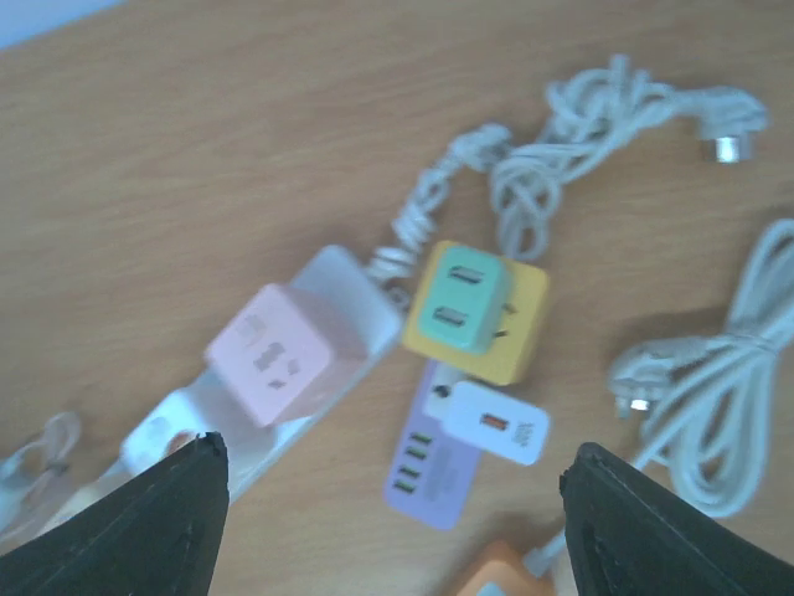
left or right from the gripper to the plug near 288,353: Left
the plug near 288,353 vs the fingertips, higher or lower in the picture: Higher
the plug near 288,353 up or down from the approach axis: Down
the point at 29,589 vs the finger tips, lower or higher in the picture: Lower
